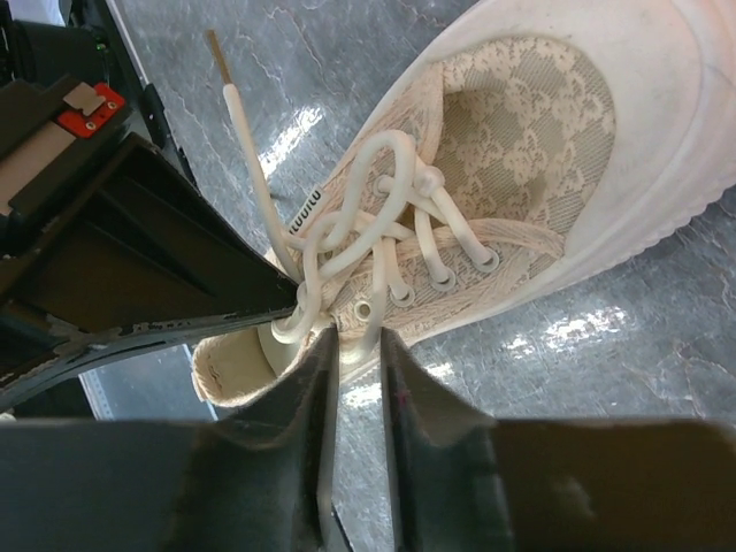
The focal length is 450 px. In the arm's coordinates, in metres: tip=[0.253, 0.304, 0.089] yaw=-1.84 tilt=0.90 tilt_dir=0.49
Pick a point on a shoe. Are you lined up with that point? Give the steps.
Shoe: at (558, 132)
Going straight down, the gripper lands at: (391, 325)
Gap right in the picture ≈ 0.046 m
Gap up in the picture ≈ 0.065 m
Picture right, in the arm's axes = (cos(yaw), sin(yaw)) = (cos(-1.84), sin(-1.84)) = (-0.266, -0.964)
Picture up, in the arm's axes = (-sin(yaw), cos(yaw)) = (0.964, -0.266)
Move = gap right × picture right + gap up × picture up = 0.046 × (-0.266, -0.964) + 0.065 × (0.964, -0.266) = (0.050, -0.062) m
Target = tip + move = (0.253, 0.304) + (0.050, -0.062) = (0.303, 0.242) m
Length of the move = √(0.050² + (-0.062)²) = 0.080 m
Lined up (within 0.02 m)? 0.080 ≥ 0.02, so no
